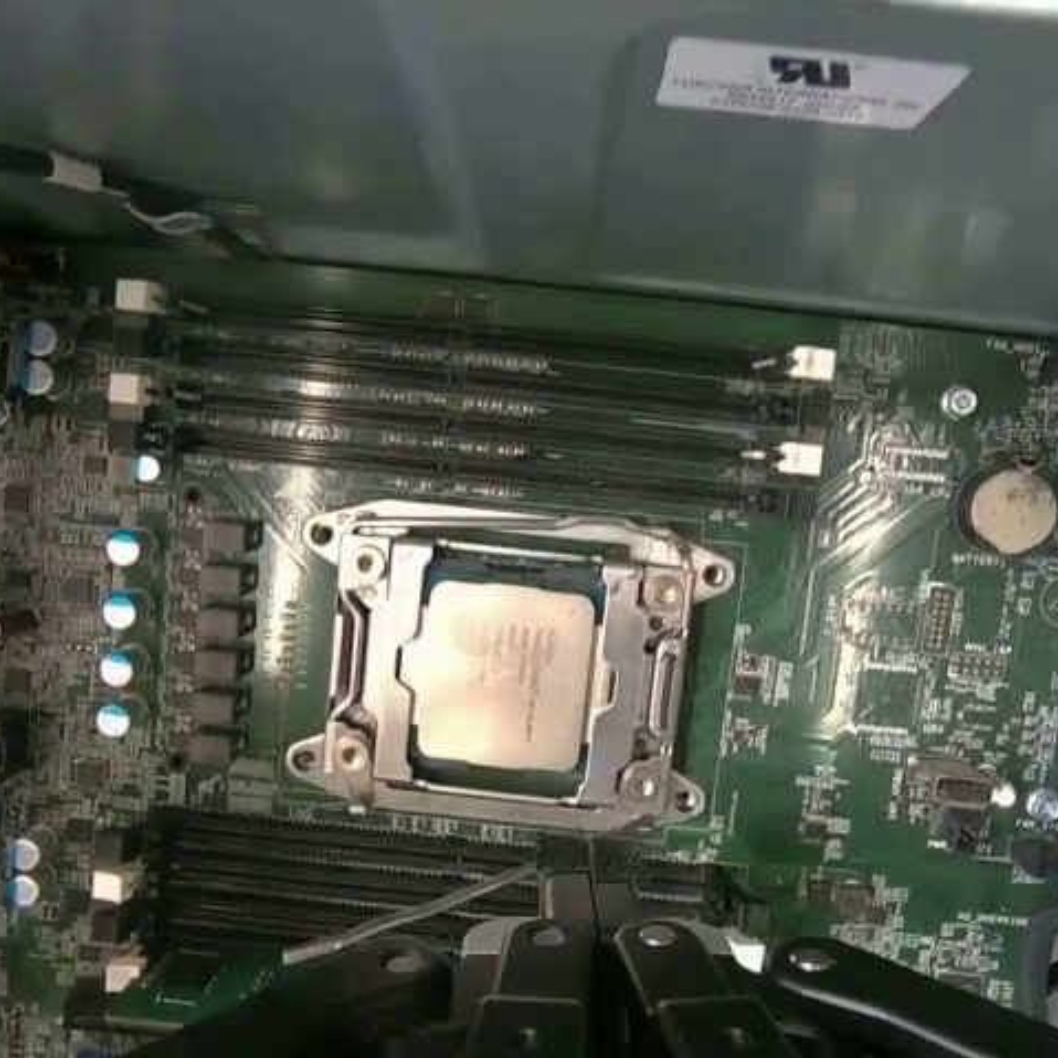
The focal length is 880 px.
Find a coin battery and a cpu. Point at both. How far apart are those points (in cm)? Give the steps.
Coin battery: pixel (1006, 509), depth: about 20.3 cm
Cpu: pixel (504, 674), depth: about 20.6 cm
Offset across the image: about 12.3 cm
Depth offset = 20.6 - 20.3 = 0.3 cm
Distance = sqrt(offset across the image^2 + depth offset^2) = sqrt(12.3^2 + 0.3^2) = 12.3 cm
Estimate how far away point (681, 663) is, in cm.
20.9
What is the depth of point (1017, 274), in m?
0.16
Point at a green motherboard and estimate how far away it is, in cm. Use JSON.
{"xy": [891, 641], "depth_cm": 21.2}
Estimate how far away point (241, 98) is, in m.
0.12
